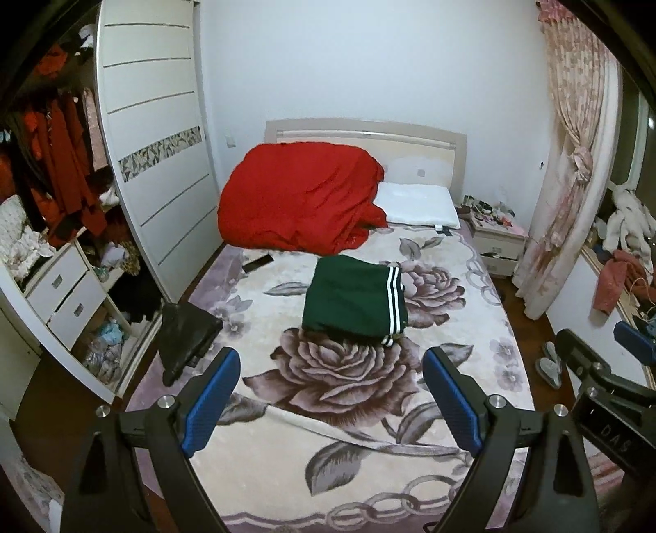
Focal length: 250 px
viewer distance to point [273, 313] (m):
0.85
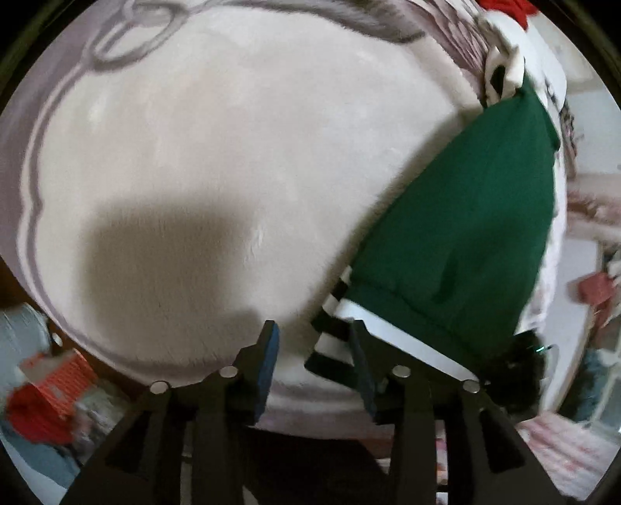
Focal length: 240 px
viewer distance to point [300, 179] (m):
0.11
